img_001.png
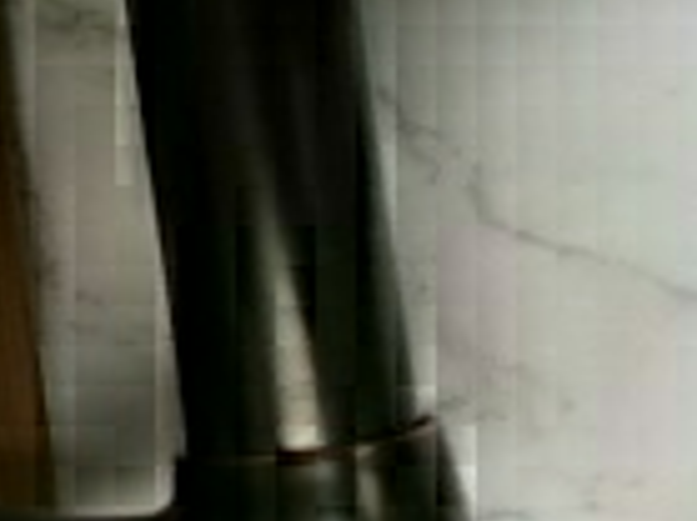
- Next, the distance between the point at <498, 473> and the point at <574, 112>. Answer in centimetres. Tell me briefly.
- They're about 5.1 centimeters apart.
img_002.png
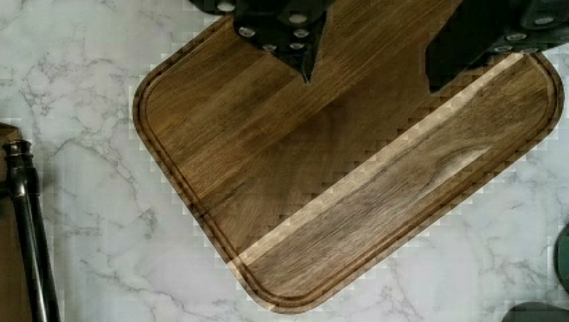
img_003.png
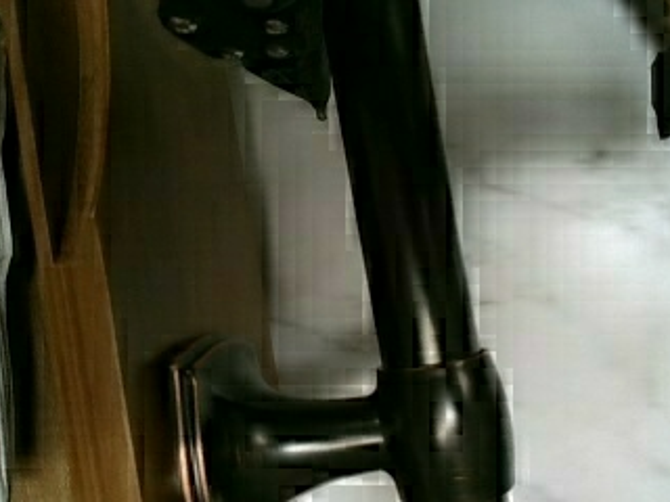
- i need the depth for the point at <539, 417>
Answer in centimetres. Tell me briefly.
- I'd estimate 20.7 centimeters.
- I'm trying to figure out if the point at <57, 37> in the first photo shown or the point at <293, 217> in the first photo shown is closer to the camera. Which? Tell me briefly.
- The point at <293, 217> in the first photo shown, I think.
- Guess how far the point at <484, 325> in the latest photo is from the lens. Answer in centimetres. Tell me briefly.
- Somewhere near 21.0 centimeters.
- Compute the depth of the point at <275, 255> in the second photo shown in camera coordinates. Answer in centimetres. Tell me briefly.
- Depth: 43.2 centimeters.
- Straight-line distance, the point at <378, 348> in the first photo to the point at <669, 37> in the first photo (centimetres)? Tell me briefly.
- ~9.3 centimeters
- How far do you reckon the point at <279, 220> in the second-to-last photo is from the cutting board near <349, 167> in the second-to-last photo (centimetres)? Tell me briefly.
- Roughly 9.2 centimeters.
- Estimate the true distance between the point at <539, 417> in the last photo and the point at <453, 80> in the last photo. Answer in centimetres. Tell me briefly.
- Approximately 11.4 centimeters.
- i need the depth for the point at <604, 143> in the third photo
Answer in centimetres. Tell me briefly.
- Close to 20.5 centimeters.
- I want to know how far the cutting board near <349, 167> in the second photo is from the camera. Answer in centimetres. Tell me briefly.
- Its depth is about 43.3 centimeters.
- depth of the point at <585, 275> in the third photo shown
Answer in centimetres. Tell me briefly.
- The camera is 20.5 centimeters from the point at <585, 275> in the third photo shown.
